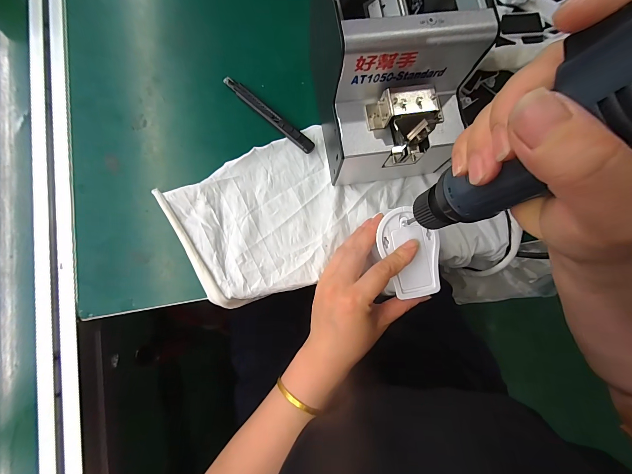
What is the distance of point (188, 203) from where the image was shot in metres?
0.329

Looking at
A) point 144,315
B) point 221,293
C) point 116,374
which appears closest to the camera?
point 221,293

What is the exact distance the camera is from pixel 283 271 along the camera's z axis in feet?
1.068

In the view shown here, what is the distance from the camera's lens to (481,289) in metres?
0.781

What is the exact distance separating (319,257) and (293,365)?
118mm

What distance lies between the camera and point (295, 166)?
349mm

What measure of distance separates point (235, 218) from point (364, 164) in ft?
0.530

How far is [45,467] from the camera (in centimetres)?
50.2

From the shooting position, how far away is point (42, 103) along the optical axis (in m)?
0.342

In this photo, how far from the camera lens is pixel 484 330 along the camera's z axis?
3.377ft

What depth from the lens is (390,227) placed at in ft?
0.950

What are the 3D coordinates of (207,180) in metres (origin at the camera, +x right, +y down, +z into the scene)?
(-0.124, -0.064, 0.331)

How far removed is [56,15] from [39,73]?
0.275 feet

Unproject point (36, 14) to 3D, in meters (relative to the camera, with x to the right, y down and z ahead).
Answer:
(-0.347, -0.276, 0.361)

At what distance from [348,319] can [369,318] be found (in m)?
0.020

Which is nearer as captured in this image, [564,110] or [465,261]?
[564,110]

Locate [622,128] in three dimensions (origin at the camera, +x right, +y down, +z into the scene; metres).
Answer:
(0.098, -0.035, 0.093)

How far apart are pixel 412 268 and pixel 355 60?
19.1cm

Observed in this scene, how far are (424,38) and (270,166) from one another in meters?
0.196

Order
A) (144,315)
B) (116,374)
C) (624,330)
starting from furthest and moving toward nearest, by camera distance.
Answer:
1. (144,315)
2. (116,374)
3. (624,330)

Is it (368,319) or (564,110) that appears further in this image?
(368,319)

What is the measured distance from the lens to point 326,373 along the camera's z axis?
277mm
